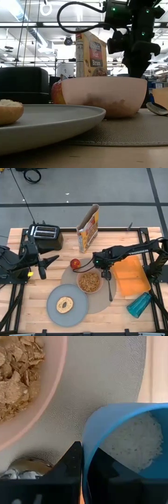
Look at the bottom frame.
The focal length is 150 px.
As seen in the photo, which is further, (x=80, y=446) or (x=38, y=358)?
(x=38, y=358)

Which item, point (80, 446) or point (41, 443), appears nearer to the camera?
point (80, 446)

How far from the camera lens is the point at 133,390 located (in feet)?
0.620

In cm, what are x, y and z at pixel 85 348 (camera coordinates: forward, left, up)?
(16.9, -0.1, 8.0)

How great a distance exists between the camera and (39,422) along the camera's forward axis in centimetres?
17.1

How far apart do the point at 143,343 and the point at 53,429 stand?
0.477ft

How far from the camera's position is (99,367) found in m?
0.176

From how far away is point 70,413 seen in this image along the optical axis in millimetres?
177

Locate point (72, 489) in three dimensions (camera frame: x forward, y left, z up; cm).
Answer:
(3.5, 0.3, -1.6)

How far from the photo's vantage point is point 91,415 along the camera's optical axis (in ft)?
0.602

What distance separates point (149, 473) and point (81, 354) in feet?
0.449

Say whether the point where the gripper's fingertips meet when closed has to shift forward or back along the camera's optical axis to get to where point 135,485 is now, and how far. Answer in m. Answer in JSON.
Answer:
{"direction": "back", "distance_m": 0.067}

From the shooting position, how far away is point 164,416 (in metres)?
0.119

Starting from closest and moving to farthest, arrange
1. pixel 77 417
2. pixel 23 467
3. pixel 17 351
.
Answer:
pixel 17 351 < pixel 23 467 < pixel 77 417

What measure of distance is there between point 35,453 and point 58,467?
12.3 cm

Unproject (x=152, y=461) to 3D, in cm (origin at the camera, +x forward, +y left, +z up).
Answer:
(13.6, -5.9, -3.6)

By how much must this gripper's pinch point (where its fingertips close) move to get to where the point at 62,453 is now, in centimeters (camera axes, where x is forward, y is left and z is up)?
(7.3, 2.7, -2.2)

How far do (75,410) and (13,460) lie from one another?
3.75 inches

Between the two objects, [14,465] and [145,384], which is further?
[145,384]

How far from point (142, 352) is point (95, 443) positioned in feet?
0.507

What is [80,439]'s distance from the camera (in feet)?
0.606

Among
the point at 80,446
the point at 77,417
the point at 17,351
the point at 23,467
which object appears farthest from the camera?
the point at 77,417

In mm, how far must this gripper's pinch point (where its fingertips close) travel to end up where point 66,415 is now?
74

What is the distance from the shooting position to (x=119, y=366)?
18.0cm

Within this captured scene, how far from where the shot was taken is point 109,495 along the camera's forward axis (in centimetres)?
6.1

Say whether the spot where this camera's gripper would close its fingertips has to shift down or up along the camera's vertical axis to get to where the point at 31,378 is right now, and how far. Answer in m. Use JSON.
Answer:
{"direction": "up", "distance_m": 0.059}
